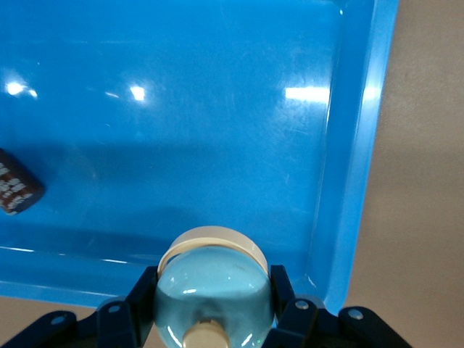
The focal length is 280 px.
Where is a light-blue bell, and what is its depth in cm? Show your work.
Position in the image: (218, 304)
Opposite edges: (156, 287), (270, 287)
Size in pixels = 270 - 156 = 114 px
True size ≈ 5.2 cm
Distance from the camera = focal length * true size / size in pixels = 280 * 5.2 / 114 = 12.8 cm
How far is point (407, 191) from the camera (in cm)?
21.7
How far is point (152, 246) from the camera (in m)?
0.23
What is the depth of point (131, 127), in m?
0.22
